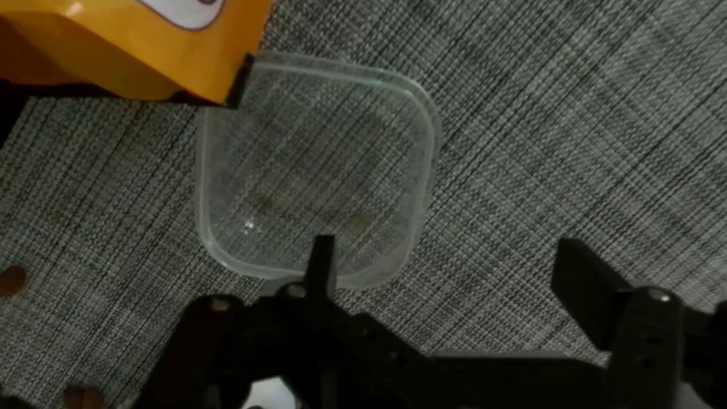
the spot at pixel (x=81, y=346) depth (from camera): 0.228 m
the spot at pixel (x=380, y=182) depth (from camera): 0.201 m
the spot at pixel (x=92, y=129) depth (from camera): 0.189 m
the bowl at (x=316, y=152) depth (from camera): 0.196 m
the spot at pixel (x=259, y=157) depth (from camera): 0.196 m
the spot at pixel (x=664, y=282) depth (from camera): 0.223 m
